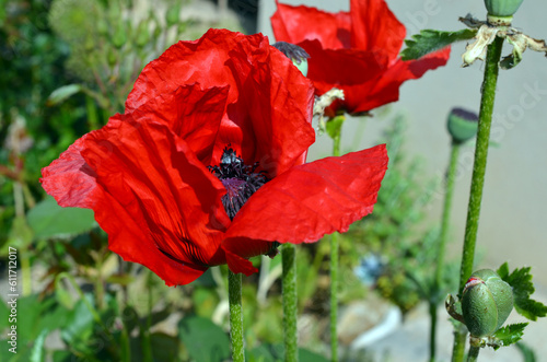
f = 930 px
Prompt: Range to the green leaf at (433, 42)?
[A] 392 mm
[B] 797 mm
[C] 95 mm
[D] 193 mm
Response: [A]

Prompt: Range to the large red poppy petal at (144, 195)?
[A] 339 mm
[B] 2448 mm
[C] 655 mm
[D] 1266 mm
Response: [A]

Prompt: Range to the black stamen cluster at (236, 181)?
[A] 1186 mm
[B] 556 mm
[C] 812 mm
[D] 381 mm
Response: [D]

